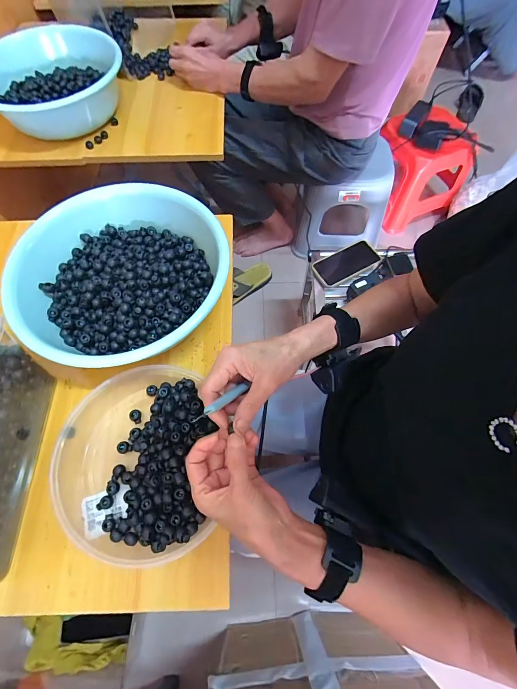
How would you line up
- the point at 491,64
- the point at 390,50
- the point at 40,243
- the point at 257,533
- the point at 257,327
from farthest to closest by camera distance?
the point at 491,64 > the point at 257,327 > the point at 390,50 > the point at 40,243 > the point at 257,533

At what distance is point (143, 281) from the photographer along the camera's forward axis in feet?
1.547

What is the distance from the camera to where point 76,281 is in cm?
48.4

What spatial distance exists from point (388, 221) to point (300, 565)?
1207 mm

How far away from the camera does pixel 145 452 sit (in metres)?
0.414

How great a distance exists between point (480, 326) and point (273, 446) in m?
0.329

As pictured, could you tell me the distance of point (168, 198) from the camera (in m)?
0.504

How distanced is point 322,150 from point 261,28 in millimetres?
340

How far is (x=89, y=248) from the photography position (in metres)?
0.516

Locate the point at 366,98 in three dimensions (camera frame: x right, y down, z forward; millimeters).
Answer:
(238, -541, 701)

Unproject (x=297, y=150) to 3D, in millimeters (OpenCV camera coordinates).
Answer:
(97, -487, 801)

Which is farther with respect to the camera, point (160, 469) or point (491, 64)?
point (491, 64)

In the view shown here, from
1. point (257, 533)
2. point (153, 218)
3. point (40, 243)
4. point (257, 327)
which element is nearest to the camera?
point (257, 533)

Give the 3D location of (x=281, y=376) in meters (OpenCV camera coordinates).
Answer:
(0.022, 0.031, 0.306)

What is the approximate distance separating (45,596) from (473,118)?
2186 millimetres

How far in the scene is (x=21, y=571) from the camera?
1.260 ft

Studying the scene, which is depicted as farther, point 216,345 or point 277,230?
point 277,230

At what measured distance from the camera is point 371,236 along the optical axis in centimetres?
105.7

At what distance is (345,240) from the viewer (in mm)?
1081

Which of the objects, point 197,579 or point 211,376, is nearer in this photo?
point 211,376

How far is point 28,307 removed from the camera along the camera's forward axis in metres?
0.445

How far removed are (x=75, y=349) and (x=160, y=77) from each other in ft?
2.381

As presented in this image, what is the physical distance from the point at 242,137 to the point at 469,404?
0.799m
